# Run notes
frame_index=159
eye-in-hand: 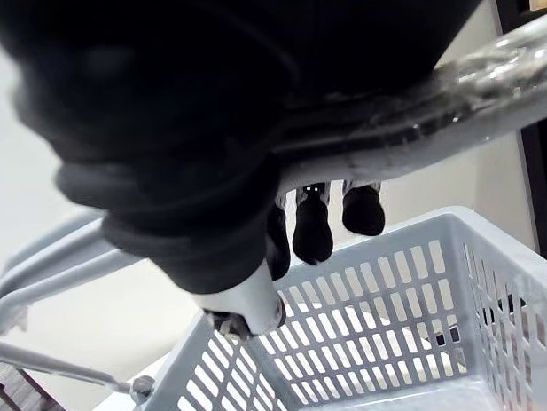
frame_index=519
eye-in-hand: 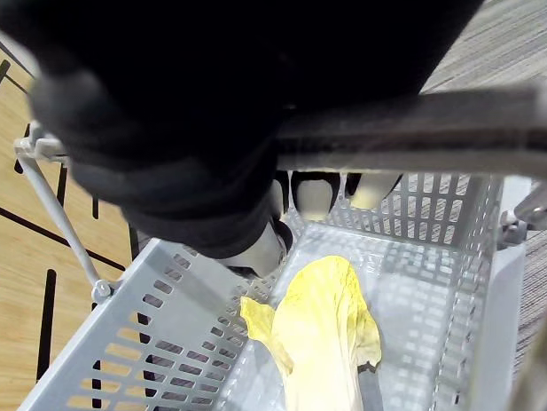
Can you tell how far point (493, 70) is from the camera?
736 mm.

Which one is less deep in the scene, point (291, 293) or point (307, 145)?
It's point (307, 145).

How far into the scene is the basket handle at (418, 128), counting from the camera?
Maybe 54 mm.

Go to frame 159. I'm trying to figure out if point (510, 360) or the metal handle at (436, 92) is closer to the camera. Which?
The metal handle at (436, 92) is nearer the lens.

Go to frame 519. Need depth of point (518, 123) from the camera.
Depth: 48 mm.

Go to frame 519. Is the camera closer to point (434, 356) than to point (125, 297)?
no

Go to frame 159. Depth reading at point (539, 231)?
Point (539, 231) sits about 519 mm away.

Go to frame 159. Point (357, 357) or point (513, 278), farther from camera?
I think point (357, 357).

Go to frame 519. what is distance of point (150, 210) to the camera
It's roughly 63 mm from the lens.

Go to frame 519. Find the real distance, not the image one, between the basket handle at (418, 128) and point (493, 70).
About 944 mm apart.

